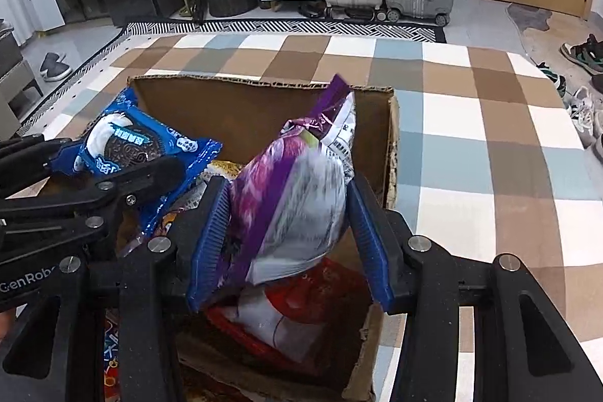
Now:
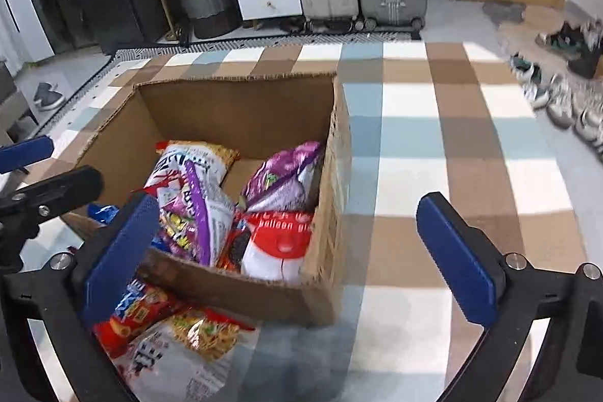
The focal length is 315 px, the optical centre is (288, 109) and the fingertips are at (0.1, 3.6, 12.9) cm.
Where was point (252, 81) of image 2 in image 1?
[280, 89]
